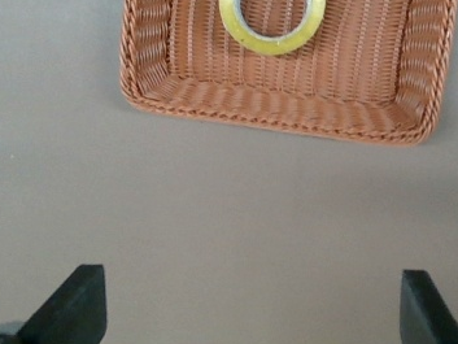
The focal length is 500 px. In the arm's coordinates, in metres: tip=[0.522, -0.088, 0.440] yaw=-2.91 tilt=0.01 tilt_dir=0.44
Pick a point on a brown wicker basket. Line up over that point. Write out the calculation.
Brown wicker basket: at (366, 78)
Spot straight below the gripper: (279, 126)
Gap right in the picture ≈ 0.102 m
Gap up in the picture ≈ 0.055 m
Picture right, in the arm's axes = (cos(yaw), sin(yaw)) = (cos(-2.91), sin(-2.91)) = (-0.973, -0.230)
Picture up, in the arm's axes = (-sin(yaw), cos(yaw)) = (0.230, -0.973)
Move = gap right × picture right + gap up × picture up = 0.102 × (-0.973, -0.230) + 0.055 × (0.230, -0.973) = (-0.087, -0.077) m
Target = tip + move = (0.522, -0.088) + (-0.087, -0.077) = (0.435, -0.165) m
Distance to move = √((-0.087)² + (-0.077)²) = 0.116 m
Lined up already (within 0.02 m)? 0.116 ≥ 0.02, so no
